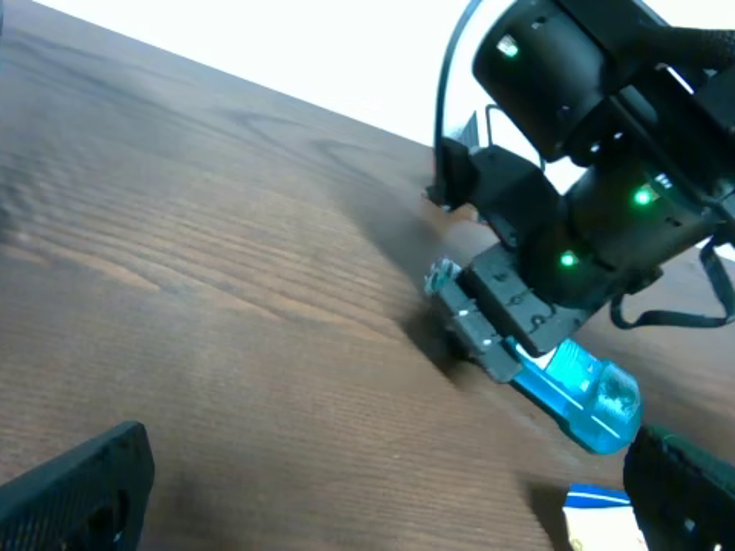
- range to pixel column 25, row 227: 30 cm.
- pixel column 628, row 440 z distance from camera: 30 cm.
- pixel column 692, row 427 vs pixel column 201, row 527 closest: Pixel column 201, row 527.
